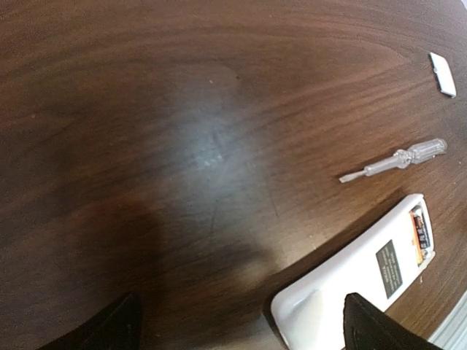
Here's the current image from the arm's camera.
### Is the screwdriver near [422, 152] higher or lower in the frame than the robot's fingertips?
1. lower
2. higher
2

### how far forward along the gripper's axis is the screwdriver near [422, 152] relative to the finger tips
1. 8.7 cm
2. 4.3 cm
1

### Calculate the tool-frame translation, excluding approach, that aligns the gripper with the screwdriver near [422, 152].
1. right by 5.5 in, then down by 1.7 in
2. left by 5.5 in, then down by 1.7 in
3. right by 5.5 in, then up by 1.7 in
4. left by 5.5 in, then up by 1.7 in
3

